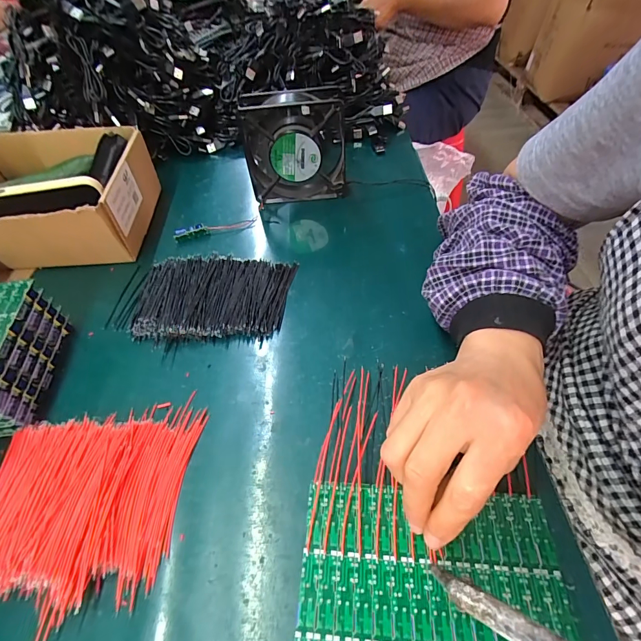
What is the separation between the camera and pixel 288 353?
13.40 inches

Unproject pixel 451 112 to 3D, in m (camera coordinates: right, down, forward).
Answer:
(0.338, -0.537, 0.941)

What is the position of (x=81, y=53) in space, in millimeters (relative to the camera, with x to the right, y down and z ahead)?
(-298, -333, 453)

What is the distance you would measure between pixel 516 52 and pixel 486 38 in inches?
59.02

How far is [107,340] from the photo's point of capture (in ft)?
1.204

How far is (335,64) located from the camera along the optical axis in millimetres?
536

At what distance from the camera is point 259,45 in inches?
21.40

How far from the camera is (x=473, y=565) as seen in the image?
0.712 ft

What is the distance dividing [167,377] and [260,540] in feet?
0.536

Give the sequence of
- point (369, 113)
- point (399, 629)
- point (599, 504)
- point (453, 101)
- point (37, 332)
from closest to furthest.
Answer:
point (399, 629)
point (599, 504)
point (37, 332)
point (369, 113)
point (453, 101)

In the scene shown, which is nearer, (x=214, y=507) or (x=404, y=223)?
(x=214, y=507)

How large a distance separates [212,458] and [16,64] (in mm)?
588

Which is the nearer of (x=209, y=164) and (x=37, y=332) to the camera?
(x=37, y=332)

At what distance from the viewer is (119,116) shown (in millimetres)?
517

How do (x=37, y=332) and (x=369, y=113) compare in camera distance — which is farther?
(x=369, y=113)

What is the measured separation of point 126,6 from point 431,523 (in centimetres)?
66.0

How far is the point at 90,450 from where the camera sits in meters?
0.272

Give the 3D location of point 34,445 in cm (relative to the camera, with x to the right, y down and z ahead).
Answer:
(-22.5, 9.8, 28.6)

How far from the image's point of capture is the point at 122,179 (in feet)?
1.335

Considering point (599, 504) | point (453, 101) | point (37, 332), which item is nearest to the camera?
point (599, 504)

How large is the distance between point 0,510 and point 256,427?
0.183 meters

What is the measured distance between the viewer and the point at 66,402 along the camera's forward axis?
32.3 centimetres

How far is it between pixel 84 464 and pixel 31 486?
0.039m
